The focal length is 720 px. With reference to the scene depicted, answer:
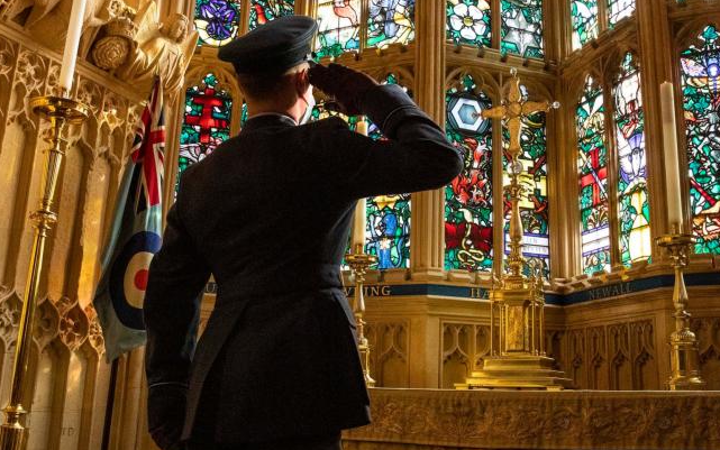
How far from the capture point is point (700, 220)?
7.03 m

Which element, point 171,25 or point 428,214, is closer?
point 171,25

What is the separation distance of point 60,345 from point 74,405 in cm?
44

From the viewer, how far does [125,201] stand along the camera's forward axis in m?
5.06

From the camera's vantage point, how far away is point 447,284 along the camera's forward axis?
7595 millimetres

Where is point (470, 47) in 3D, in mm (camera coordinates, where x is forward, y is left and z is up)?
(8694, -1343, 2156)

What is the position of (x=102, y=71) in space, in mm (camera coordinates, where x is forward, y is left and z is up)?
(5576, 1908, 1150)

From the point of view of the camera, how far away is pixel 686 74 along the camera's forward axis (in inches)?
295

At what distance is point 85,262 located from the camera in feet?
17.6

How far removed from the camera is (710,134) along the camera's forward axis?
23.7ft

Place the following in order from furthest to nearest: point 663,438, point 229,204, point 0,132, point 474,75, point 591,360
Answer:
1. point 474,75
2. point 591,360
3. point 0,132
4. point 663,438
5. point 229,204

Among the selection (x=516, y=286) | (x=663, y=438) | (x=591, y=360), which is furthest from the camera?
(x=591, y=360)

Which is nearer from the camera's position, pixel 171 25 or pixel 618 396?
pixel 618 396

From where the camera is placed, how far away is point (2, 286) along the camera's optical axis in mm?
4728

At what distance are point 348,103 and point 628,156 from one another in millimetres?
7111

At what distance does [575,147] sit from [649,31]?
5.35 ft

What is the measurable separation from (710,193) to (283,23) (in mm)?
6817

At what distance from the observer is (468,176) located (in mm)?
8474

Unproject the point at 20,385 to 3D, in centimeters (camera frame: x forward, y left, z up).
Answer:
(317, 142, -68)

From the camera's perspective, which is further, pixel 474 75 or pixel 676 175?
pixel 474 75

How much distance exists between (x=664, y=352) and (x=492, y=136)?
3308 millimetres

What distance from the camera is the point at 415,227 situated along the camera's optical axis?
7899 millimetres

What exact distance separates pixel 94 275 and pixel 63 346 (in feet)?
1.88
